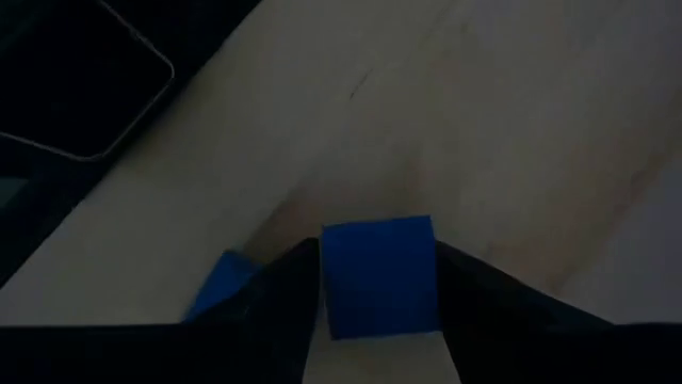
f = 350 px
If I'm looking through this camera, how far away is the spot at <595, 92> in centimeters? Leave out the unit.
12.8
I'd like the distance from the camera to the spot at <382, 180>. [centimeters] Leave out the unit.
12.9
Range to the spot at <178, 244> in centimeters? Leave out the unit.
13.2
